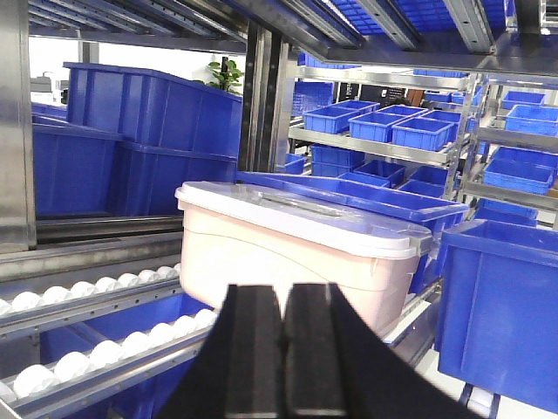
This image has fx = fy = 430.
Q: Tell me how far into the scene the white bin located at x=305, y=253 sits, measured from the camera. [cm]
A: 46.1 cm
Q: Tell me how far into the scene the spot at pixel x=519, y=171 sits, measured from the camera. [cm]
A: 264.7 cm
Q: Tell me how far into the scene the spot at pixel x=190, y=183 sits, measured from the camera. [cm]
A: 55.9 cm
